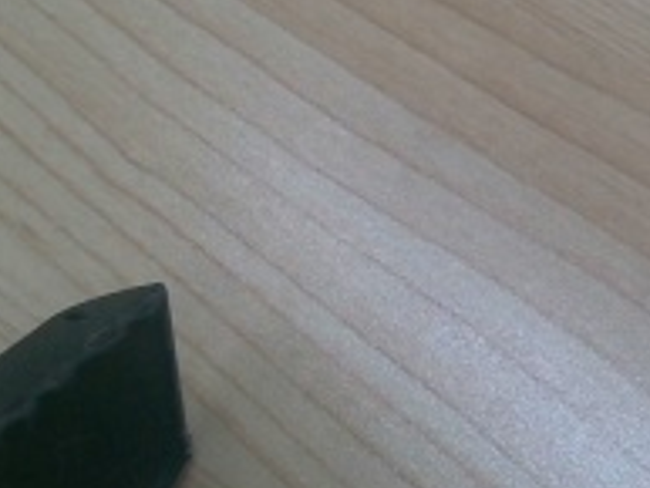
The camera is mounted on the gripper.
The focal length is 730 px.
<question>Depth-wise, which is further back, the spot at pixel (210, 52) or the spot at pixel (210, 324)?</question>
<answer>the spot at pixel (210, 52)</answer>
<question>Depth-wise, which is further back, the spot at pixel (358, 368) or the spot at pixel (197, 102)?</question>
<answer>the spot at pixel (197, 102)</answer>
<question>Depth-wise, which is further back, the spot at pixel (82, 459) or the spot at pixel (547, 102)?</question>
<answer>the spot at pixel (547, 102)</answer>
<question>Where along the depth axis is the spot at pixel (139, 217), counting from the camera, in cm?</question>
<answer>12.0 cm</answer>
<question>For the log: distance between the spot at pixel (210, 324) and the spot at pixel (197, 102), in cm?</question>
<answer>4.0 cm</answer>
